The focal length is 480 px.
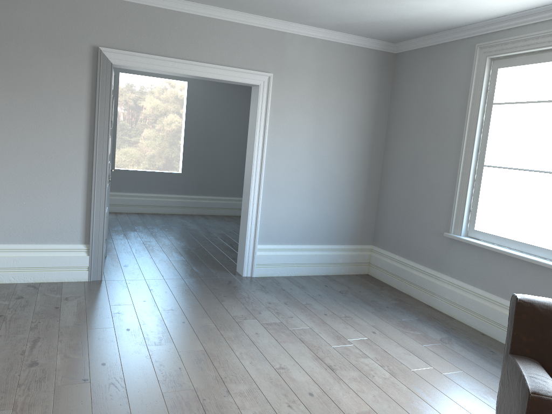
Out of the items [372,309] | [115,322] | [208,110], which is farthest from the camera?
[208,110]

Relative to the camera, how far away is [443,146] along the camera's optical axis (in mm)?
4808

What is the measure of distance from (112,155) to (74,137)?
410 cm

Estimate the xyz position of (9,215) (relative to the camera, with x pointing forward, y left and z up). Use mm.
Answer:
(4301, 2399, -103)

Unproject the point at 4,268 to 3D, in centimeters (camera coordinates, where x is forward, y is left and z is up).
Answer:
(432, 246, -58)

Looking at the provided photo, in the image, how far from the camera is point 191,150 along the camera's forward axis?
889 cm

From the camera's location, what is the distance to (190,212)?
9018 mm

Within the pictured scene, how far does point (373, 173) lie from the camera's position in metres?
5.73

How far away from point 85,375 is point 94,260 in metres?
1.91

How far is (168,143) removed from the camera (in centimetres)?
1103

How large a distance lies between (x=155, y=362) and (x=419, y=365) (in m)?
1.86

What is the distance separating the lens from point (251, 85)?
5.14 metres

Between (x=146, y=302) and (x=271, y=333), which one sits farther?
(x=146, y=302)

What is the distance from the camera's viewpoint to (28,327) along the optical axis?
136 inches

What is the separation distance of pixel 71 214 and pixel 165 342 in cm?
179

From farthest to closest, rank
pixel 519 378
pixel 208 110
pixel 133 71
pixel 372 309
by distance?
pixel 208 110, pixel 133 71, pixel 372 309, pixel 519 378

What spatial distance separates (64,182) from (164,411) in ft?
8.69

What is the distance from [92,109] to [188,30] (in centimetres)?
119

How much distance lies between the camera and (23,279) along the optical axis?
439cm

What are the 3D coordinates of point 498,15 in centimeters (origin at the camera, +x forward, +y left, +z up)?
(408, -190, 161)

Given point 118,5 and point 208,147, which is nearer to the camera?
point 118,5

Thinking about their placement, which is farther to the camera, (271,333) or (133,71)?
(133,71)

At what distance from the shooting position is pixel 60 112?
433cm
